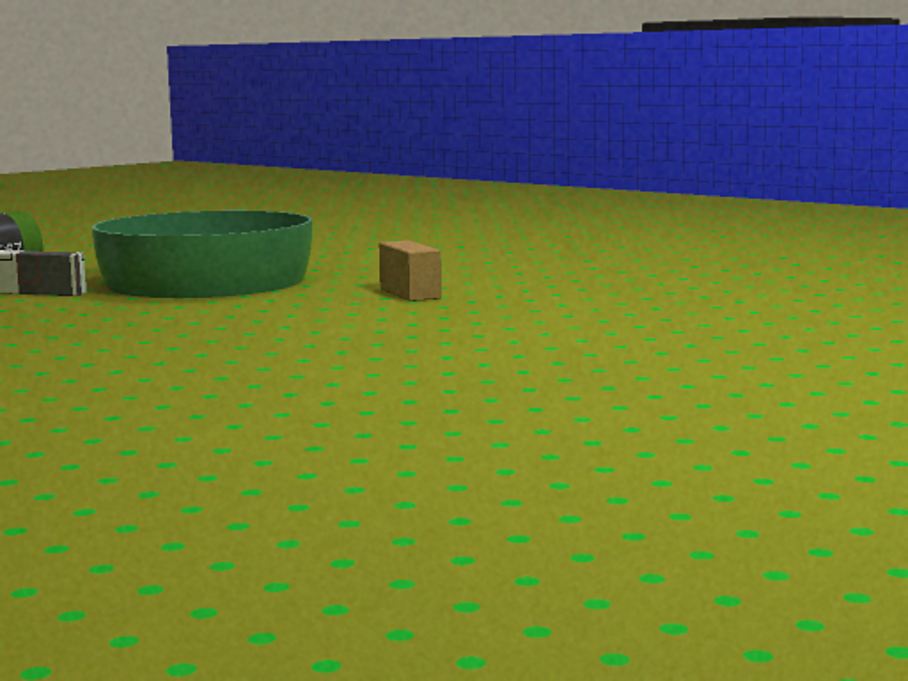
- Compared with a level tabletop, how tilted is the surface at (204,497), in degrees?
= 0
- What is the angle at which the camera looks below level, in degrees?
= 11
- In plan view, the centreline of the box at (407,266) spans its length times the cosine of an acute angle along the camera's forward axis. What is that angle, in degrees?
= 23
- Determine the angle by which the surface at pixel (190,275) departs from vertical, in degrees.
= 13
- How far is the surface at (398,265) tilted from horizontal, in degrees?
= 90
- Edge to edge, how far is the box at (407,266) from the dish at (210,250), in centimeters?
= 5
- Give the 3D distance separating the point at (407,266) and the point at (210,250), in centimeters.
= 12
